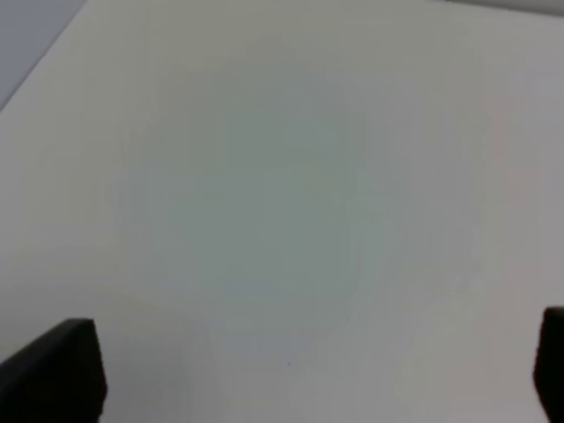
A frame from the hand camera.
Which is further off, point (240, 66) or point (111, 211)? Reply in plain English. Of point (240, 66) and point (111, 211), the one with the larger depth is point (240, 66).
